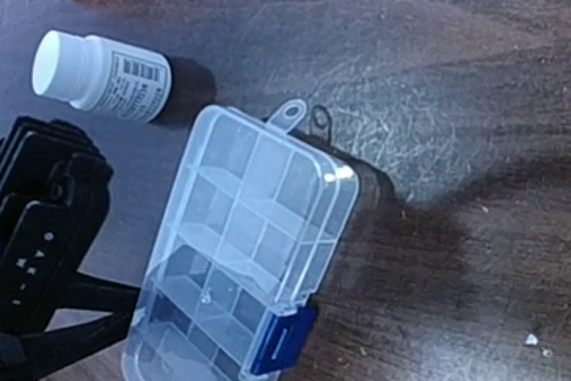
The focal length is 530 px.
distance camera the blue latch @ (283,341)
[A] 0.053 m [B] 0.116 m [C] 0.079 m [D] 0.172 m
D
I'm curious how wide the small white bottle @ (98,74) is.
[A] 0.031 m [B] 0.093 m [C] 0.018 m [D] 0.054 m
A
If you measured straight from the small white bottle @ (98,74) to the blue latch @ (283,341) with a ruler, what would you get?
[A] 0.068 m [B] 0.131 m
B
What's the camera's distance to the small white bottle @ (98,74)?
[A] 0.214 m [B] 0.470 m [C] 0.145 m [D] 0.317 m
A
